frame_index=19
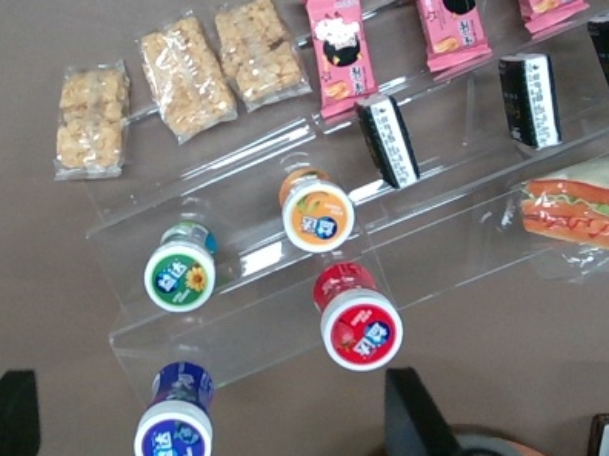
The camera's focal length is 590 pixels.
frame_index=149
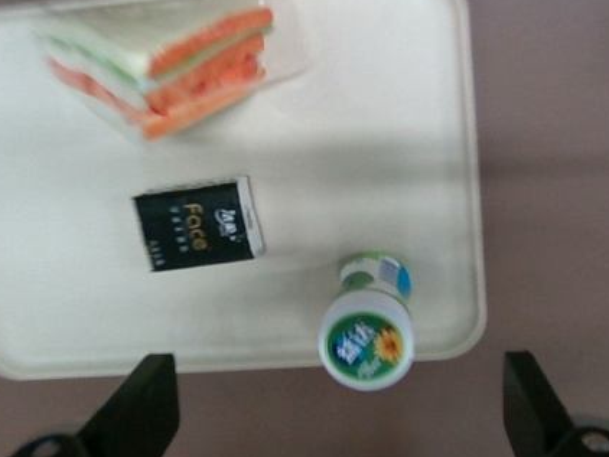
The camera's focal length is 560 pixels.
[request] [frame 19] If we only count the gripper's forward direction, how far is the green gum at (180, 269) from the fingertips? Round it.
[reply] ~12 in
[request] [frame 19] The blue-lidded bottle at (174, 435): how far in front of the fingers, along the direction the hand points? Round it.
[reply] ~9 in
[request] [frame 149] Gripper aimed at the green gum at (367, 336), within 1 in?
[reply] no
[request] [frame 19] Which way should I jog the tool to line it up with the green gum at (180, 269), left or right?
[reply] left
